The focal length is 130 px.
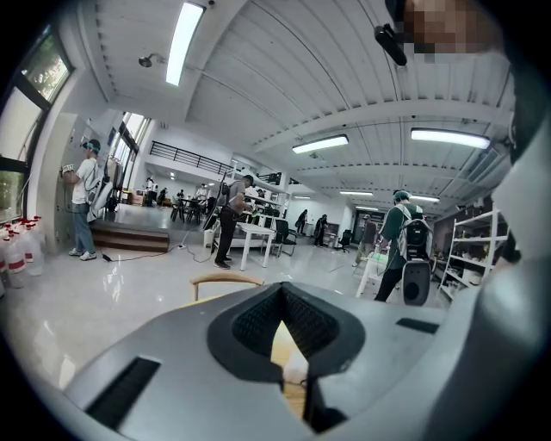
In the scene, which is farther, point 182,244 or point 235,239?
point 235,239

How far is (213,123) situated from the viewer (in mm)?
2470

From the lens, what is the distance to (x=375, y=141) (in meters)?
1.964

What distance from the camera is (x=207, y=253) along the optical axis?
8.116 feet

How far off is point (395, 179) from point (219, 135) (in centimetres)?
503.8

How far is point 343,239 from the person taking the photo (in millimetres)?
4886

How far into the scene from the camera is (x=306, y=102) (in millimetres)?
1599

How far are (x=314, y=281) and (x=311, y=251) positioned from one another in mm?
2297

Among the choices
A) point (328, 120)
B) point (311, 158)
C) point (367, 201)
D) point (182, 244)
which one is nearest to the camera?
point (328, 120)

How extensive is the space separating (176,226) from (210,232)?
41.79 inches

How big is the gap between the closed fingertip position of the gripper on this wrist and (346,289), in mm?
2632

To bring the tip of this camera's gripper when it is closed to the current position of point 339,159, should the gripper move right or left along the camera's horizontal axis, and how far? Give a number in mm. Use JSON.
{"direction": "right", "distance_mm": 1649}

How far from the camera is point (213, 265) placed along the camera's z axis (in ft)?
6.699

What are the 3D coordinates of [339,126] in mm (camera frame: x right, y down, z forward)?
(1127, -1703, 1934)

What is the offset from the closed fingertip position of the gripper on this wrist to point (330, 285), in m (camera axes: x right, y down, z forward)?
(0.968, 1.178, 2.061)

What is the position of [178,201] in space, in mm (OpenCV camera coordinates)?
(-2994, -532, 3357)

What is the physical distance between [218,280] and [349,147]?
329.1 centimetres

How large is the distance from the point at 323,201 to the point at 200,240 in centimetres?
445.1

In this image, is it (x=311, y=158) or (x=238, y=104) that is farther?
(x=311, y=158)

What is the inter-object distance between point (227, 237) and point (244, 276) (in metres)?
1.466

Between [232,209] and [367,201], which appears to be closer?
[232,209]

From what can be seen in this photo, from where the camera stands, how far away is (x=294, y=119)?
2060 millimetres

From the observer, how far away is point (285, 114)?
196.7 cm

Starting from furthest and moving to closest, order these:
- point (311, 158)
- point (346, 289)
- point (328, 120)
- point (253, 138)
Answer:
point (311, 158)
point (253, 138)
point (346, 289)
point (328, 120)

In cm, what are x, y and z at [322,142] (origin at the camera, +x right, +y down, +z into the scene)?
(79.1, -136.5, 203.8)

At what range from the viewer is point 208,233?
2.795 metres

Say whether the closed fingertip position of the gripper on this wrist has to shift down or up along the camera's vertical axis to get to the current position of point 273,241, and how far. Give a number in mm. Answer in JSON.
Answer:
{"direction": "down", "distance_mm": 520}
